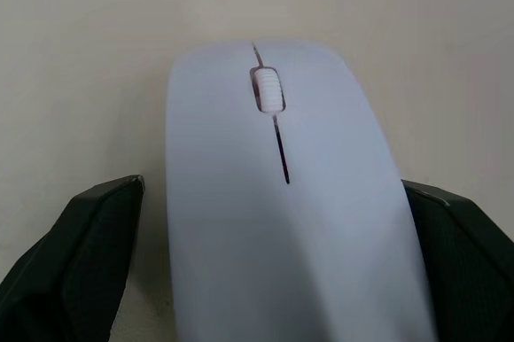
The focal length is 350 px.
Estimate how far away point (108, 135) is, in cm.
10.4
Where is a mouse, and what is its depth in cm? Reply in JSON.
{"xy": [296, 261], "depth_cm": 7.1}
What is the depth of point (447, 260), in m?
0.073
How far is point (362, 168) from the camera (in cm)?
8.3
